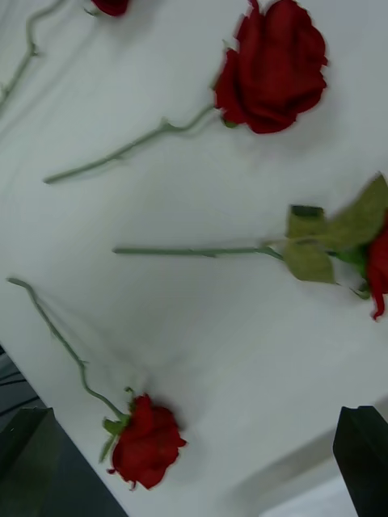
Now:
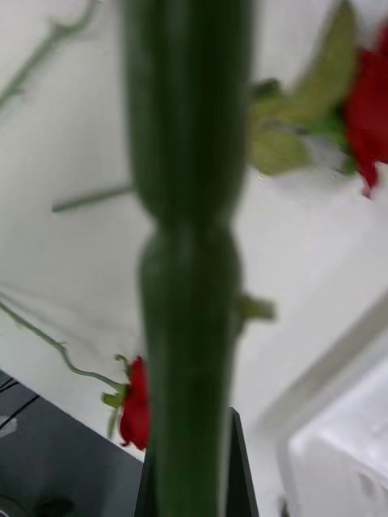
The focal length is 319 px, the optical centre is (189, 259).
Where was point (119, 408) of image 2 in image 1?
[116, 436]
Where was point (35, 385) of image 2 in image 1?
[45, 392]
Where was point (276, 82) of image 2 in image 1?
[321, 210]
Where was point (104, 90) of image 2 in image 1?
[186, 175]
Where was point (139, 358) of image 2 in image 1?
[146, 395]
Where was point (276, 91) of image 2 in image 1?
[319, 217]
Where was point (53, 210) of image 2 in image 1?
[113, 251]
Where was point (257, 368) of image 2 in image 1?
[247, 438]
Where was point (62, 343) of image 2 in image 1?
[84, 362]
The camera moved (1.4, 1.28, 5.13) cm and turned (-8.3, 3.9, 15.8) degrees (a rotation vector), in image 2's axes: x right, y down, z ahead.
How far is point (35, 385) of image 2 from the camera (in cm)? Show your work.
Same point in image 1: (45, 392)
Lens distortion: small
With the camera's turn undone = (45, 392) rotated by (8.3, -3.9, -15.8) degrees = (62, 379)
Shift in x = 62 − 35 = 27 px
Pixels from centre = 62 − 189 = -127 px
Depth = (focal length × move right − pixels from centre × move ahead) ÷ shift = (319 × 1.4 − (-127) × 5.13) ÷ 27 = (446.6 − (-651.51)) ÷ 27 = 1098.11 ÷ 27 = 40.7 cm
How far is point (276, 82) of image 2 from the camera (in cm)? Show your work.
Same point in image 1: (321, 210)
Lens distortion: small
With the camera's turn undone = (321, 210) rotated by (8.3, -3.9, -15.8) degrees = (276, 131)
Shift in y = 131 − 82 = 49 px
Pixels from centre = 131 − 259 = -128 px
Depth = (focal length × move down − pixels from centre × move ahead) ÷ shift = (319 × 1.28 − (-128) × 5.13) ÷ 49 = (408.32 − (-656.64)) ÷ 49 = 1064.96 ÷ 49 = 21.7 cm
